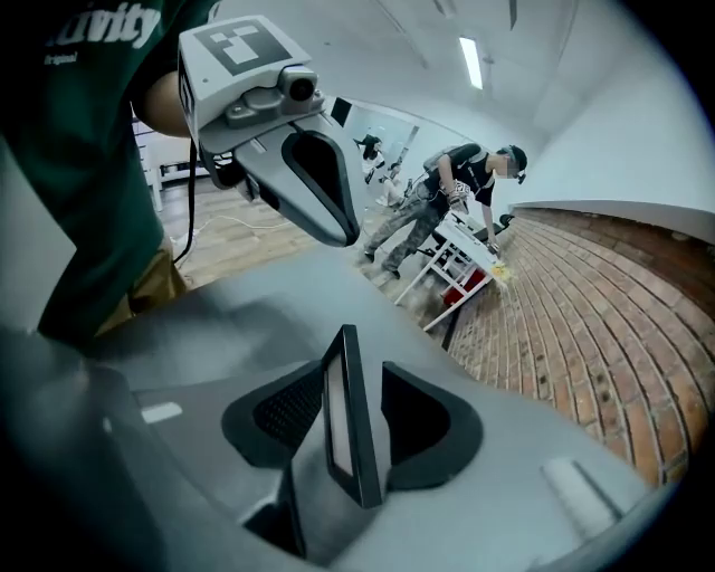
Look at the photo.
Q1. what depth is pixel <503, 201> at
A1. I'd estimate 231.3cm.

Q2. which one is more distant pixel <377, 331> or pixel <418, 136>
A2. Pixel <418, 136> is the more distant one.

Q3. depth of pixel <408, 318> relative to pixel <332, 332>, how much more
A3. Depth difference is 8.5cm.

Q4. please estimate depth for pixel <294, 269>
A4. It's roughly 33.4cm from the lens.

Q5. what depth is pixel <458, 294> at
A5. Roughly 164.2cm from the viewpoint.

